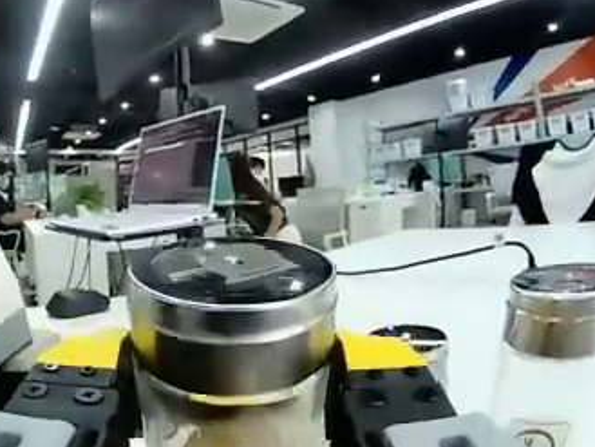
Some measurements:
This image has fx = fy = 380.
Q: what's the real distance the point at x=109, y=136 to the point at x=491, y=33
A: roughly 5.88 meters
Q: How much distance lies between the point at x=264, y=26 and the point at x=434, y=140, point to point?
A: About 2.05 meters apart.
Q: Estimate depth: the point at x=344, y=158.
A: Approximately 5.81 meters.
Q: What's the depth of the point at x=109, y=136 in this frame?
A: The camera is 5.25 meters from the point at x=109, y=136.
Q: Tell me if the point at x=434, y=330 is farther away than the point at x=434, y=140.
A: no
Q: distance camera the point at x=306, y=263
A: 0.11 meters, roughly.
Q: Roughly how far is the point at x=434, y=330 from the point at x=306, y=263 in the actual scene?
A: roughly 0.11 meters
